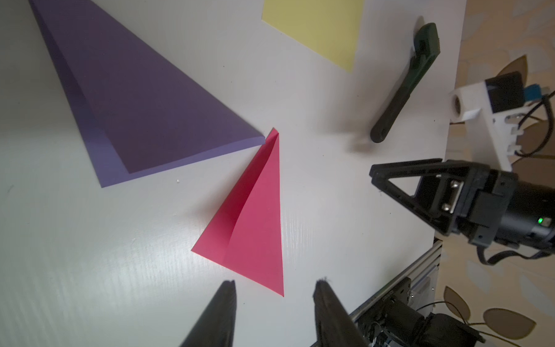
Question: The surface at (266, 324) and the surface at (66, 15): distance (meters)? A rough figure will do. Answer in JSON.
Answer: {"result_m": 0.33}

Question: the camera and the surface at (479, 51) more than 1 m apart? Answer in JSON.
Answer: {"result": false}

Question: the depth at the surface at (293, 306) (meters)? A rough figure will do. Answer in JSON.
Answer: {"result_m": 0.29}

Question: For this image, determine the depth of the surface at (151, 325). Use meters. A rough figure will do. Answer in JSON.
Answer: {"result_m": 0.19}

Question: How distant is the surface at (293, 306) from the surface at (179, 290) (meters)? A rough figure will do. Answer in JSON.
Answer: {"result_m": 0.17}

